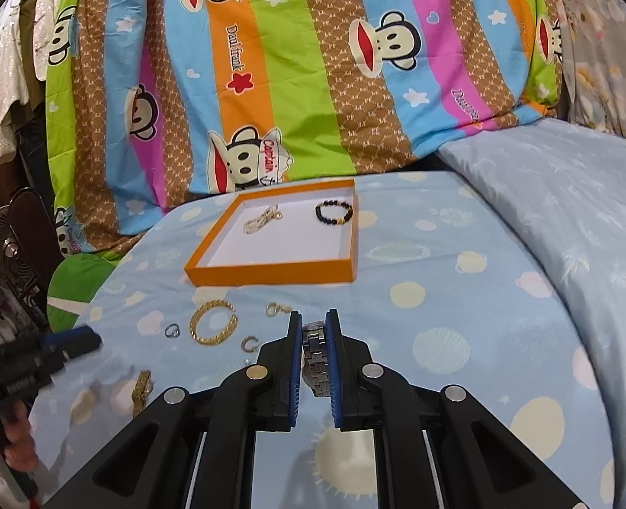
[request] Tell me whether the spot at pixel (363, 56) is closer to the camera than the spot at pixel (480, 312). (yes/no)
[reply] No.
[request] Tell me if the spot at pixel (92, 200) is nearer to the camera than 90 centimeters. (yes/no)
[reply] Yes.
[request] How far into the scene is the spot at pixel (264, 442), counting from the camera? Answer in a sentence.
[reply] The spot at pixel (264, 442) has a depth from the camera of 16.3 centimeters.
[request] What distance is the spot at pixel (287, 102) from the camera at? Answer in a sentence.
[reply] Seen from the camera, the spot at pixel (287, 102) lies at a depth of 56.9 centimeters.
